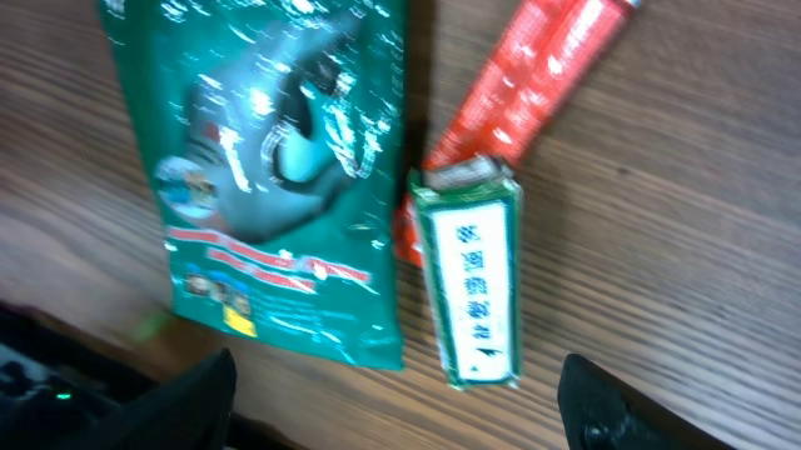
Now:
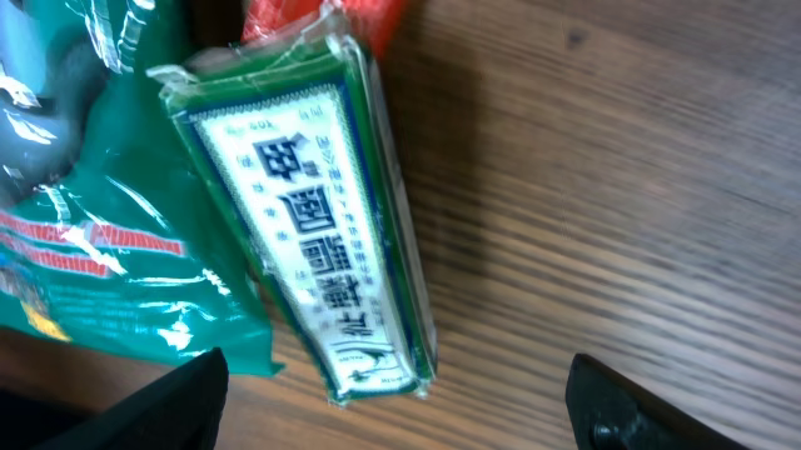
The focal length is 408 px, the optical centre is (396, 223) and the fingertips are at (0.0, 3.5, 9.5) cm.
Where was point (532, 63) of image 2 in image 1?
[596, 183]
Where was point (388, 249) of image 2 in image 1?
[513, 286]
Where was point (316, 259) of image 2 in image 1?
[470, 288]
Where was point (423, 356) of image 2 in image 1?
[518, 359]
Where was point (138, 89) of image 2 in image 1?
[370, 186]
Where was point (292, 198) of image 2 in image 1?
[467, 254]
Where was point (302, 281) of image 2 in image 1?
[458, 301]
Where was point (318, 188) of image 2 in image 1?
[482, 250]
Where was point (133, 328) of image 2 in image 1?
[310, 329]
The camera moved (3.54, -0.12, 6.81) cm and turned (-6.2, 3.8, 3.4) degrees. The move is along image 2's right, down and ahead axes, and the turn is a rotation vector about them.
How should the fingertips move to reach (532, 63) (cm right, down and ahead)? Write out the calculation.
Match in image 1: (596, 183)
Lens distortion: small
With the camera's turn undone = (596, 183) rotated by (6.2, -3.8, -3.4) degrees = (563, 129)
Shift in y = 129 − 63 = 66 px
Pixels from centre = 129 − 223 = -94 px
Depth = (focal length × move down − pixels from centre × move ahead) / shift = (408 × (-0.12) − (-94) × 6.81) / 66 = (-48.96 − (-640.14)) / 66 = 591.18 / 66 = 9.0 cm
Right of the camera = (x − centre x) × depth / focal length = (532 − 396) × 9.0 / 408 = 3.0 cm
Down from the camera = (y − centre y) × depth / focal length = (63 − 223) × 9.0 / 408 = -3.5 cm
From the fingertips = (right, down, depth) − fingertips = (3.0, -3.5, 9.0) − (0.0, 3.5, 9.5) = (3.0, -7.0, -0.5) cm
Would the fingertips close on that exact spot? no
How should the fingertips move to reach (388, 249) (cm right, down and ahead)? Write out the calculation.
Match in image 1: (513, 286)
Lens distortion: small
With the camera's turn undone = (513, 286) rotated by (6.2, -3.8, -3.4) degrees = (485, 235)
Shift in x = 485 − 388 = 97 px
Pixels from centre = 485 − 396 = 89 px
Depth = (focal length × move right − pixels from centre × move ahead) / shift = (408 × 3.54 − 89 × 6.81) / 97 = (1444.32 − 606.09) / 97 = 838.23 / 97 = 8.6 cm
Right of the camera = (x − centre x) × depth / focal length = (388 − 396) × 8.6 / 408 = -0.2 cm
Down from the camera = (y − centre y) × depth / focal length = (249 − 223) × 8.6 / 408 = 0.5 cm
From the fingertips = (right, down, depth) − fingertips = (-0.2, 0.5, 8.6) − (0.0, 3.5, 9.5) = (-0.2, -3.0, -0.9) cm
Would the fingertips close on that exact spot? no
